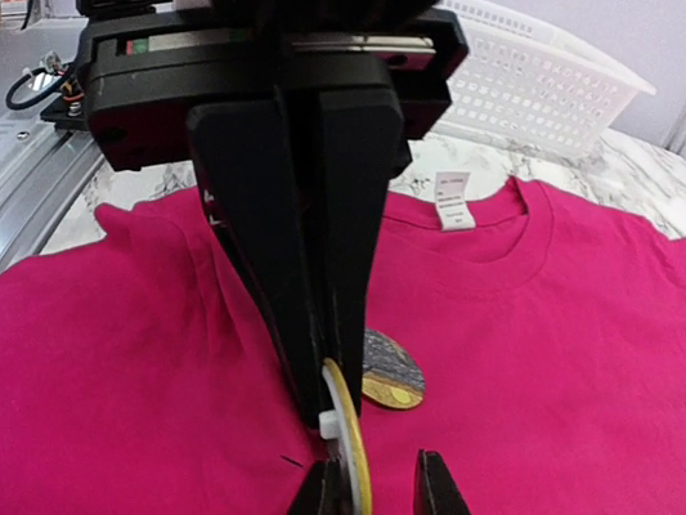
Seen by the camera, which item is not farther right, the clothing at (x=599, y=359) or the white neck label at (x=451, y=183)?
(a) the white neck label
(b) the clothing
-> (a) the white neck label
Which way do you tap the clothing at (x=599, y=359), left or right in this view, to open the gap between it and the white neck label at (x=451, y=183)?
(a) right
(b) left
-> (a) right
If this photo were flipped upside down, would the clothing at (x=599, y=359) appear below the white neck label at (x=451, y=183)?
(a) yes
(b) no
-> (b) no
